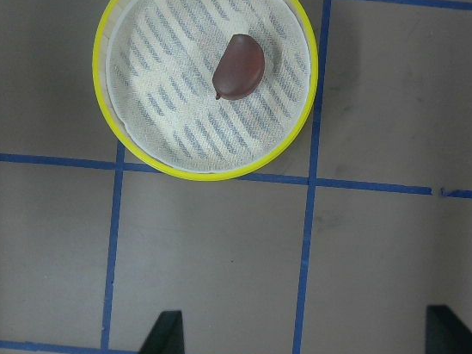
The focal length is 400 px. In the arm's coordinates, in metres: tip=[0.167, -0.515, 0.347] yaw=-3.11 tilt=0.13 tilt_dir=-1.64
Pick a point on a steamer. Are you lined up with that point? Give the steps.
Steamer: at (107, 91)
Going straight down, the gripper lands at: (279, 224)
Offset right in the image ~ -0.175 m
Offset up in the image ~ 0.150 m
Image right, in the arm's axes = (cos(yaw), sin(yaw)) = (cos(-3.11), sin(-3.11)) = (-1.000, -0.032)
Image up, in the arm's axes = (-sin(yaw), cos(yaw)) = (0.032, -1.000)
Move = offset right * image right + offset up * image up = -0.175 * (-1.000, -0.032) + 0.150 * (0.032, -1.000) = (0.180, -0.144) m
Target = tip + move = (0.167, -0.515) + (0.180, -0.144) = (0.347, -0.659) m
Length of the move = sqrt(0.180**2 + (-0.144)**2) = 0.231 m
Lined up (within 0.02 m)? 0.231 >= 0.02, so no
